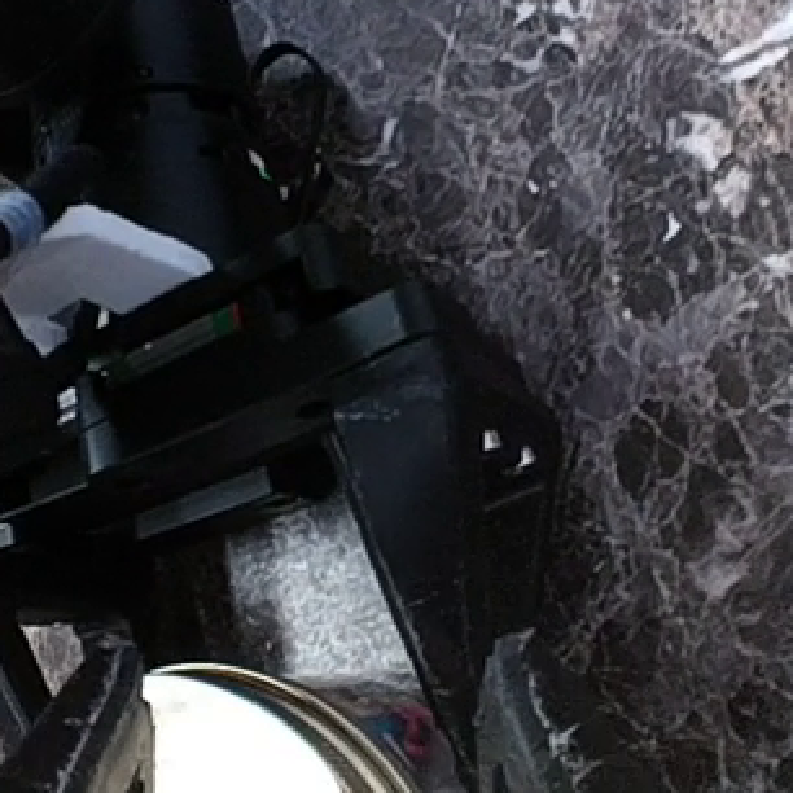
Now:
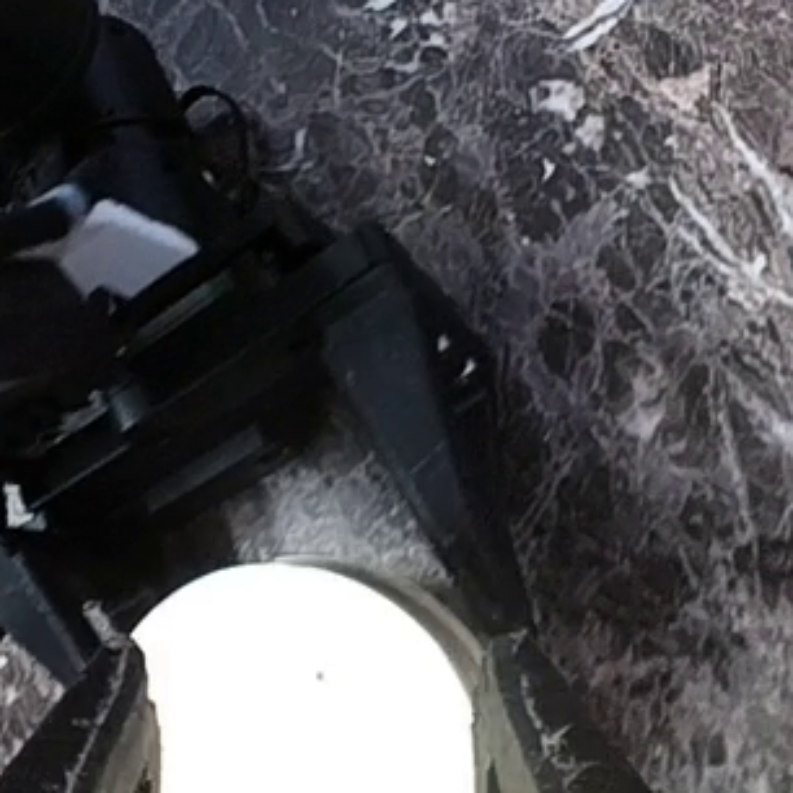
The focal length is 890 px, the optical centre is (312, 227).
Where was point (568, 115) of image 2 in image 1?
[709, 163]
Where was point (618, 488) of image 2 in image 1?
[666, 650]
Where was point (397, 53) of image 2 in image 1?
[518, 44]
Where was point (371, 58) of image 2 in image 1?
[487, 45]
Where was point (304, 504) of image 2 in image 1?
[309, 570]
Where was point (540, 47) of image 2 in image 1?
[689, 69]
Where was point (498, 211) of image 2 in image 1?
[602, 269]
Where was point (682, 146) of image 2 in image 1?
out of view
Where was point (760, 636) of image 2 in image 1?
out of view
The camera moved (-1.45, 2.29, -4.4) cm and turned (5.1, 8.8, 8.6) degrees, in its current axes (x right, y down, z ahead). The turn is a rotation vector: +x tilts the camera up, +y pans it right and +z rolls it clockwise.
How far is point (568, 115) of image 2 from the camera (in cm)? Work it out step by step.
Match in image 1: (709, 163)
Lens distortion: too large to triangulate
Depth ≈ 23.8 cm
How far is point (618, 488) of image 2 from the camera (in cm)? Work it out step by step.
Match in image 1: (666, 650)
Lens distortion: too large to triangulate
Depth ≈ 19.1 cm
